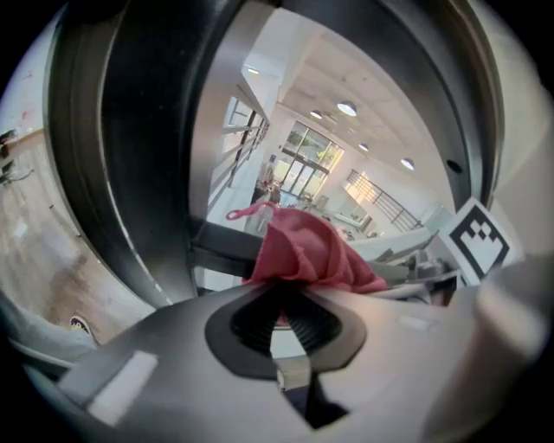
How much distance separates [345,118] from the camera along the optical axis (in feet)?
16.19

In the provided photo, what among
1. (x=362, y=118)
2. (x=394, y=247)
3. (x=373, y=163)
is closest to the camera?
(x=394, y=247)

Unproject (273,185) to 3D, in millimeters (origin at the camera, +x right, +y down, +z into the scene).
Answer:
(-209, -1680, 7663)

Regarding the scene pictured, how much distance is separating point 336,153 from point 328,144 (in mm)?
751

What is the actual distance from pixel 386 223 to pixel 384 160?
3.18 metres

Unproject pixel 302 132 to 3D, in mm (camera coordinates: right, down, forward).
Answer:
(1328, -4276, 6146)

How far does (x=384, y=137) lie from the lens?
433.5cm

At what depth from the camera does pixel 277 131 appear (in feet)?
19.35

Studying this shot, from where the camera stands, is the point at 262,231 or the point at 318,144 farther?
the point at 318,144

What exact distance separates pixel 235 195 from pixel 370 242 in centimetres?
274.3

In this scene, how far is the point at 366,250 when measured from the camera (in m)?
2.49

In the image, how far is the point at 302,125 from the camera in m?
5.89

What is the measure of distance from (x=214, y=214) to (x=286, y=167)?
6.94m

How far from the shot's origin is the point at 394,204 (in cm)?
434.8

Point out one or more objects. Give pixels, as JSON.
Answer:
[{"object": "red cloth", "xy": [305, 251]}]

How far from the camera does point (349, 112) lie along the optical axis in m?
2.36

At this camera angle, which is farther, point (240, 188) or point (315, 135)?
point (315, 135)

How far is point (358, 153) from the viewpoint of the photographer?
652.3 cm
